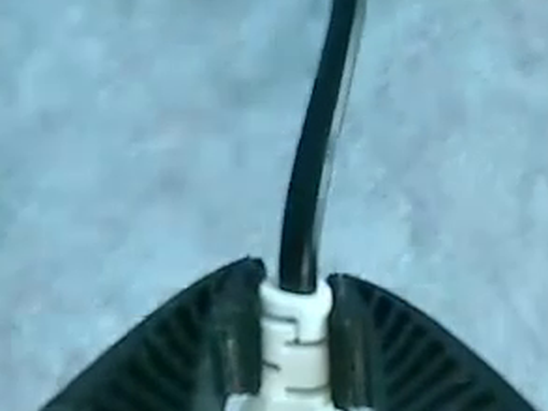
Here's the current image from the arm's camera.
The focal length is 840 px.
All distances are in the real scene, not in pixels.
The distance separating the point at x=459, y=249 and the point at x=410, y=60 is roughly 4.7 centimeters.
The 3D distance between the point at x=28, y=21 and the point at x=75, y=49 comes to 1.0 centimeters.
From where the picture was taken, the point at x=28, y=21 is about 16.4 centimeters away.
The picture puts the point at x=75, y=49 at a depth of 16.7 centimeters.
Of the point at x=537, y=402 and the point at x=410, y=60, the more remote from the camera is the point at x=537, y=402.
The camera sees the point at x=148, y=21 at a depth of 16.7 centimeters.
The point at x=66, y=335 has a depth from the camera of 18.7 centimeters.
